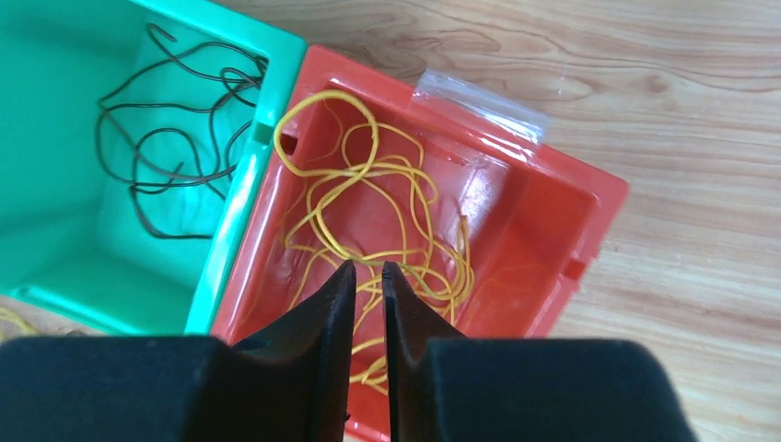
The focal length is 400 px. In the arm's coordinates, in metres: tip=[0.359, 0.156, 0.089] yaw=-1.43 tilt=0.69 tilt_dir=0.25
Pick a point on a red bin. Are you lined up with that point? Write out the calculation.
Red bin: pixel (538, 206)
Going straight down, the gripper lands at: (387, 230)
Offset right in the image ~ 0.072 m
Offset up in the image ~ 0.019 m
Image right, in the arm's axes = (cos(yaw), sin(yaw)) = (cos(-1.43), sin(-1.43)) = (0.140, -0.990)
Image up, in the arm's axes = (-sin(yaw), cos(yaw)) = (0.990, 0.140)
Move = offset right * image right + offset up * image up = 0.072 * (0.140, -0.990) + 0.019 * (0.990, 0.140) = (0.029, -0.069) m
Goal = tip + move = (0.359, 0.156) + (0.029, -0.069) = (0.388, 0.087) m
Length of the move = sqrt(0.029**2 + (-0.069)**2) = 0.075 m
Lined up (within 0.02 m)? 0.075 >= 0.02, so no
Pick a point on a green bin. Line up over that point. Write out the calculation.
Green bin: pixel (134, 283)
Going straight down, the gripper lands at: (387, 230)
Offset right in the image ~ -0.146 m
Offset up in the image ~ -0.032 m
Image right, in the arm's axes = (cos(yaw), sin(yaw)) = (cos(-1.43), sin(-1.43)) = (0.140, -0.990)
Image up, in the arm's axes = (-sin(yaw), cos(yaw)) = (0.990, 0.140)
Move = offset right * image right + offset up * image up = -0.146 * (0.140, -0.990) + (-0.032) * (0.990, 0.140) = (-0.052, 0.140) m
Goal = tip + move = (0.359, 0.156) + (-0.052, 0.140) = (0.307, 0.296) m
Length of the move = sqrt((-0.052)**2 + 0.140**2) = 0.149 m
Lined up before moving (within 0.02 m)? 0.149 >= 0.02, so no
